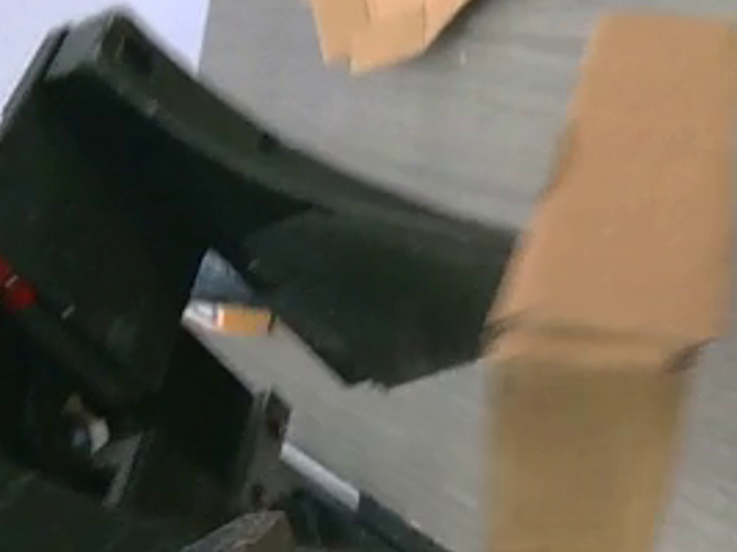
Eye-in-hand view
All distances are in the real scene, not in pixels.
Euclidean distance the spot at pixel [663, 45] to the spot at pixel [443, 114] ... 34 centimetres
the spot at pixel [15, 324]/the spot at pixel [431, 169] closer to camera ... the spot at pixel [15, 324]
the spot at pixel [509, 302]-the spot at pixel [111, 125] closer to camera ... the spot at pixel [509, 302]
